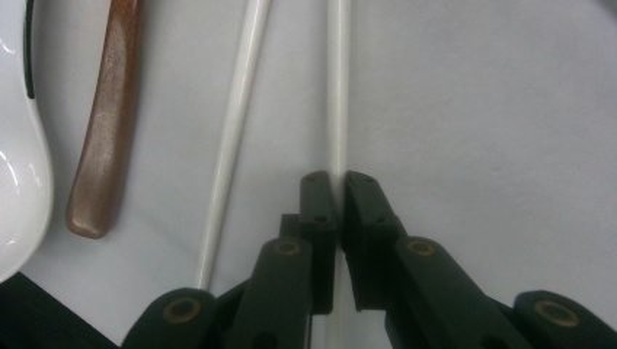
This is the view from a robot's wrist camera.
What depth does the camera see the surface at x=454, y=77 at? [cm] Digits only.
11.3

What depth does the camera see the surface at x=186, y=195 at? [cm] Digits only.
12.2

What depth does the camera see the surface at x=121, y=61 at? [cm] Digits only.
10.6

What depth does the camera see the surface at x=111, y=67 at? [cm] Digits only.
10.6

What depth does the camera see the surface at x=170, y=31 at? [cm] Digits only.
11.3

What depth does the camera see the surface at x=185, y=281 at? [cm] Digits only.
12.6

